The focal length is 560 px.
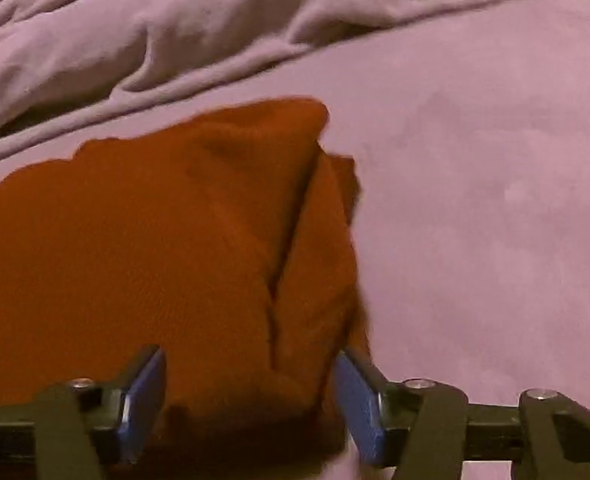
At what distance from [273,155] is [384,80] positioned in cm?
19.1

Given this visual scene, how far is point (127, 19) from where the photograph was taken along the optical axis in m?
0.508

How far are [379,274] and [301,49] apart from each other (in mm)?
330

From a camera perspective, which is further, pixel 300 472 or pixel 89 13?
pixel 89 13

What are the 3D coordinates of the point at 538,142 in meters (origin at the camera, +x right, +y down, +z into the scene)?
(0.142, -0.055, 0.299)

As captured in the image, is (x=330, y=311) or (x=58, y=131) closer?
(x=330, y=311)

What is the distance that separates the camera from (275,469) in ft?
0.589

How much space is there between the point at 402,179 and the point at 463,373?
137mm

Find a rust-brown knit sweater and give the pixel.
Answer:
[129, 261]

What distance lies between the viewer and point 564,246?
0.232 m

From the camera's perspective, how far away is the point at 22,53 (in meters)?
0.524

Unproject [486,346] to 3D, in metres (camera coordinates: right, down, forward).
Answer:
(0.074, 0.040, 0.203)

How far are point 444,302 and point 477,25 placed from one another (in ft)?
1.087

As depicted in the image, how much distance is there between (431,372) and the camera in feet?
0.656

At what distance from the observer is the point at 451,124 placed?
33.5cm

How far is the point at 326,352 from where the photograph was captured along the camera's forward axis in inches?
6.61

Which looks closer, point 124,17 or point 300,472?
point 300,472

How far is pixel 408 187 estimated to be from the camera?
0.977ft
